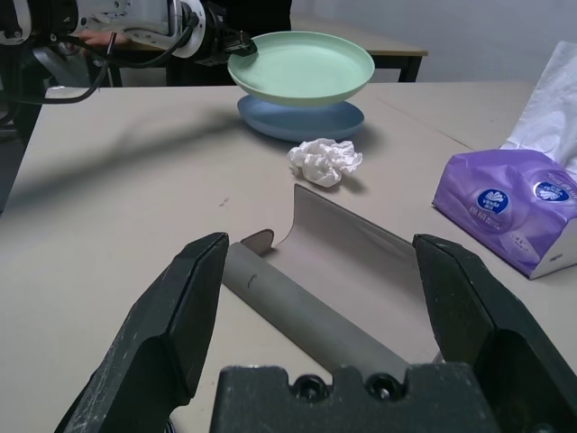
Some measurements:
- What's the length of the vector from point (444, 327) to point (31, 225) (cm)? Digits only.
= 31.8
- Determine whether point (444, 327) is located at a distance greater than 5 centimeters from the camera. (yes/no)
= Yes
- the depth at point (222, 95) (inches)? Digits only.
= 25.2
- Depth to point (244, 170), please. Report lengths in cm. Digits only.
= 41.1
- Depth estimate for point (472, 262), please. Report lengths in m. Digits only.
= 0.097
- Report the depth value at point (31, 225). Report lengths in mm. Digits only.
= 291
